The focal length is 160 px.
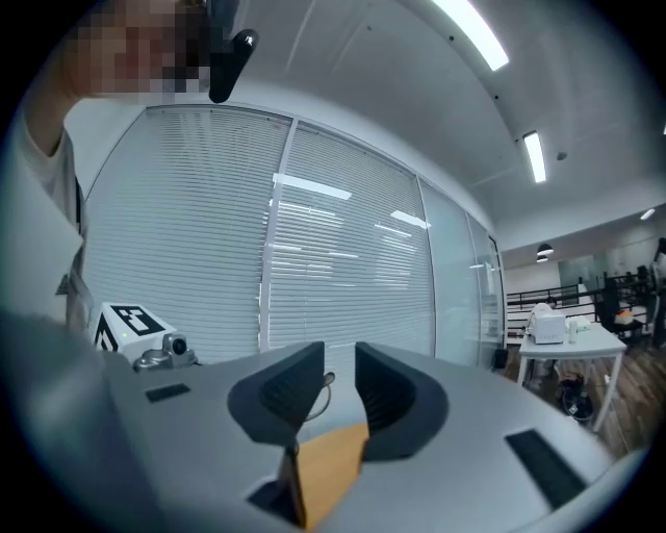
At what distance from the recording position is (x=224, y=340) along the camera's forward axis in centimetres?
48.0

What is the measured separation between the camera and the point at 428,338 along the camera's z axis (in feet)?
3.11

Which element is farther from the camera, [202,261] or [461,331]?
[461,331]

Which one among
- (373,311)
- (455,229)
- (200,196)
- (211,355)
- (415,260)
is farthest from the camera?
(455,229)

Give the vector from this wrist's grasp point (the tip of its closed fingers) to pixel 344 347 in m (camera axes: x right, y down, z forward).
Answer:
(0.041, 0.333, 0.567)

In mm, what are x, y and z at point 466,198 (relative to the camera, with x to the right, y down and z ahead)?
(1943, -988, 1865)

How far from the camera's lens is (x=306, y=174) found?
74.5cm

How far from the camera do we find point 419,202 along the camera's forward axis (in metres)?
1.16

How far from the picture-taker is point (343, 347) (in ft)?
2.21

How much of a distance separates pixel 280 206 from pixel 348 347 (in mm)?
716

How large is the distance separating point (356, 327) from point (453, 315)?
1.00 m

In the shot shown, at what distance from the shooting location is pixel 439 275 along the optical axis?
110.1 centimetres

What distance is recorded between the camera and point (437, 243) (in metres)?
1.16

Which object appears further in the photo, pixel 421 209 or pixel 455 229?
pixel 455 229

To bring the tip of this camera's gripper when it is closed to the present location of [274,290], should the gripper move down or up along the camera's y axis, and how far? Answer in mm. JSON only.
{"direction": "down", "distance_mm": 54}

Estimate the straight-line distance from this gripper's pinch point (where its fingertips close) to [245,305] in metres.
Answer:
0.57

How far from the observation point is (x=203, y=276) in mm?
488

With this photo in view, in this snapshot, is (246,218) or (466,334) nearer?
(246,218)

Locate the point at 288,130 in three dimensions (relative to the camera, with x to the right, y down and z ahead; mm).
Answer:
(-293, -799, 750)

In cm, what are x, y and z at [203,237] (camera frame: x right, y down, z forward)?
(-53.1, -10.3, 50.5)

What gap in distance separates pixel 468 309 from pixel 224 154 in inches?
90.43

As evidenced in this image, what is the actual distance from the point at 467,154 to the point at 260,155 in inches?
128.62

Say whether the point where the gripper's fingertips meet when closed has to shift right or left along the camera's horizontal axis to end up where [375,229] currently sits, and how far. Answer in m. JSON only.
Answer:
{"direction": "right", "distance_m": 0.223}

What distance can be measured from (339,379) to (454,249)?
1.48 metres

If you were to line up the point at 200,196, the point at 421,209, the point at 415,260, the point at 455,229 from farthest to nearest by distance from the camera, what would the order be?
the point at 455,229, the point at 421,209, the point at 415,260, the point at 200,196

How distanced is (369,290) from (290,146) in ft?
2.94

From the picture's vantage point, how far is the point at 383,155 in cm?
105.0
